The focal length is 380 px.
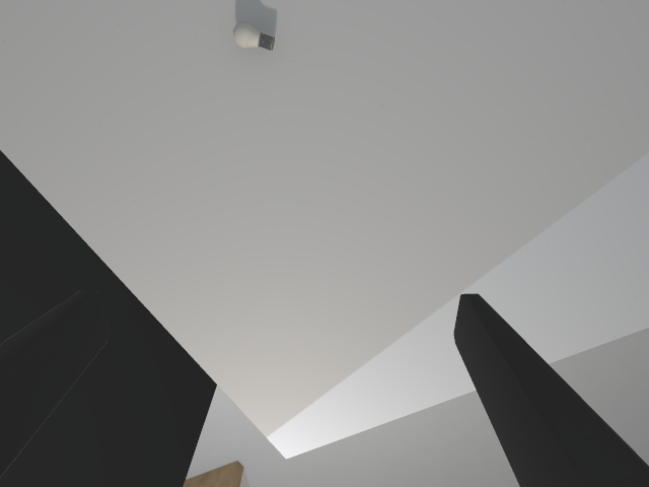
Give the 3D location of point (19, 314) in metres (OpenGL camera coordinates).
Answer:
(-0.448, -0.104, -0.555)

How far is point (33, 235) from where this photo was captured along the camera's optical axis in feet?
2.074

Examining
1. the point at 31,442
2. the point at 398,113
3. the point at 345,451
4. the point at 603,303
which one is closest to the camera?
the point at 398,113

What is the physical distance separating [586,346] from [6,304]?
2.634 feet

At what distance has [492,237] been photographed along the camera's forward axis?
0.424 meters

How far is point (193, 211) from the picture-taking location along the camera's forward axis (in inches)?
16.20

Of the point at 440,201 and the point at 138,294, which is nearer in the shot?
the point at 440,201

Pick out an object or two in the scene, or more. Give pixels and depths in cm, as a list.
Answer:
- bulb (251, 37): 32.2 cm

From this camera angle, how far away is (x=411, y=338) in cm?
48.7

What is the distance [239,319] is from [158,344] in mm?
398

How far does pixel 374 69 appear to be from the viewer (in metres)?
0.349

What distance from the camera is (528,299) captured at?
1.509 ft

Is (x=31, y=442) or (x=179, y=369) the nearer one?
(x=31, y=442)

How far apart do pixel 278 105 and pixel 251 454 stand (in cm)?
166.9

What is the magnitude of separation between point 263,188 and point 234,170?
0.111ft

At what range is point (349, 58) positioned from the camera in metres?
0.345

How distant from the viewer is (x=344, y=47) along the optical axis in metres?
0.341

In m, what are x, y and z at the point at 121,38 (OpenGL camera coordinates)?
(-0.182, 0.184, -0.339)
